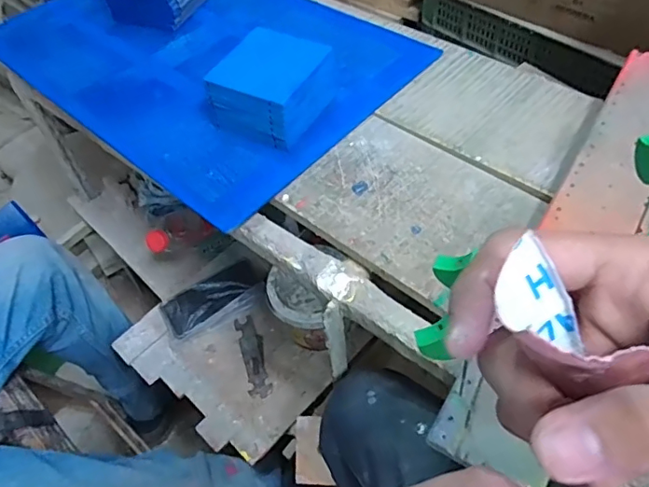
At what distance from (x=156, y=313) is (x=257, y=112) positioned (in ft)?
1.423

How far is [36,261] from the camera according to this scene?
0.710m

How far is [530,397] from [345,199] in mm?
438

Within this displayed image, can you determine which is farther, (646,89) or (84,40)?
(84,40)

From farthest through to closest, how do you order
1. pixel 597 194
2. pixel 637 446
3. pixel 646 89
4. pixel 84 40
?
pixel 84 40 > pixel 646 89 > pixel 597 194 > pixel 637 446

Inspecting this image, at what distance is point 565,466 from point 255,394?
72.1 cm

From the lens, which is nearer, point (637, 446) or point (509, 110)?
point (637, 446)

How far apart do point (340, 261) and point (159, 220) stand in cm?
44.3

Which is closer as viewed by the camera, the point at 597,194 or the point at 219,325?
the point at 597,194

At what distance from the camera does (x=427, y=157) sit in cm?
61.2

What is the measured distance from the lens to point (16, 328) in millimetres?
674

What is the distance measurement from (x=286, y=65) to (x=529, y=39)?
0.897 metres

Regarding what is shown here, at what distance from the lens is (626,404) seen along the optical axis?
0.126 meters

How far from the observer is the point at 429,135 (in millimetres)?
625

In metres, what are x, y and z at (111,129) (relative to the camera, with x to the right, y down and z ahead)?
(-0.271, -0.145, 0.665)

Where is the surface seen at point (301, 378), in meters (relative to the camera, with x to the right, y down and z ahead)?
(-0.036, 0.209, 0.817)

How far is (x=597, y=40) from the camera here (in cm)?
117.2

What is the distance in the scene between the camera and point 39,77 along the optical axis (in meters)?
0.744

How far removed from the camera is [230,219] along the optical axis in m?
0.572

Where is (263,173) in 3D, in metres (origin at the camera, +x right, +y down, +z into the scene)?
(-0.071, -0.080, 0.608)

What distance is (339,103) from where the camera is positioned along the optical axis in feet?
2.183

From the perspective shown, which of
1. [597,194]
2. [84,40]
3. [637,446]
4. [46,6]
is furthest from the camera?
[46,6]

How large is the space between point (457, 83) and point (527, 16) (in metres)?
0.708
